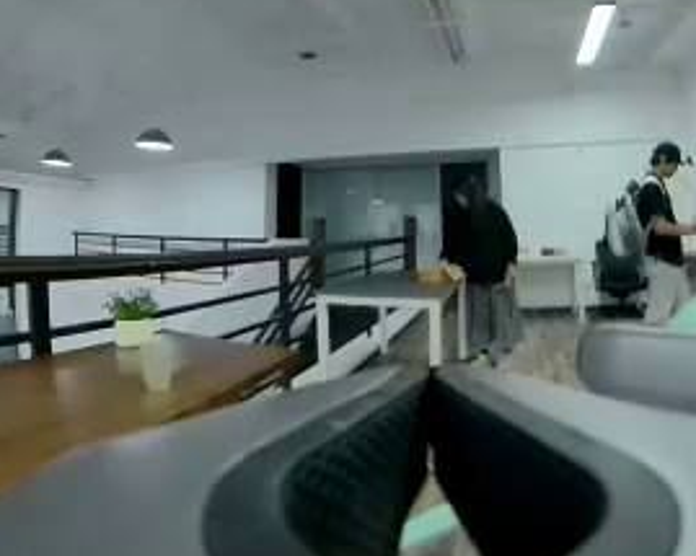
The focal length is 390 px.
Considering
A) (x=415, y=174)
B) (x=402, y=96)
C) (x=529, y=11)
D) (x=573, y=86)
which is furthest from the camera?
(x=415, y=174)

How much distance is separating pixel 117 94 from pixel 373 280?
5397 millimetres

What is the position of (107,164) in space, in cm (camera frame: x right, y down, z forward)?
(-443.6, -183.7, 652.4)

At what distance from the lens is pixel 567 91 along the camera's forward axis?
3947mm

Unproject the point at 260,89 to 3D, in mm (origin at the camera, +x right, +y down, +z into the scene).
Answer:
(-1402, -2751, 5382)

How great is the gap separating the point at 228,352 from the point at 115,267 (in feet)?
1.655

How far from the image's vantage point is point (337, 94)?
5.027m

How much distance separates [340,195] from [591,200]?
399.2 centimetres

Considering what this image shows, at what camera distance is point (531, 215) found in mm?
4388

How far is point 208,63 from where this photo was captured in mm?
4672

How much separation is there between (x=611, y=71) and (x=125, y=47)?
6217mm

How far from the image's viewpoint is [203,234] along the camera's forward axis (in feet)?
19.906

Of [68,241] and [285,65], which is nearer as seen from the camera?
[285,65]

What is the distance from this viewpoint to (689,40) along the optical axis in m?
2.727

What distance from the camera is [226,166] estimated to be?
5.763 m

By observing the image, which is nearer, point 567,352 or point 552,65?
point 567,352

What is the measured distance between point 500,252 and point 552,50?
10.375ft

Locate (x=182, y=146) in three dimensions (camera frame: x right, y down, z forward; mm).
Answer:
(-2754, -2020, 5994)

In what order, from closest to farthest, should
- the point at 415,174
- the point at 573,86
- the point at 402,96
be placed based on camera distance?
the point at 573,86 → the point at 402,96 → the point at 415,174

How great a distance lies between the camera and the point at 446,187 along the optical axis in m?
5.914

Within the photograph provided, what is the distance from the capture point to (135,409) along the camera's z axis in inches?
33.83

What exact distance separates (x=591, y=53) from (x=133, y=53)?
17.795 ft

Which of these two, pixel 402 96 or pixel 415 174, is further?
pixel 415 174
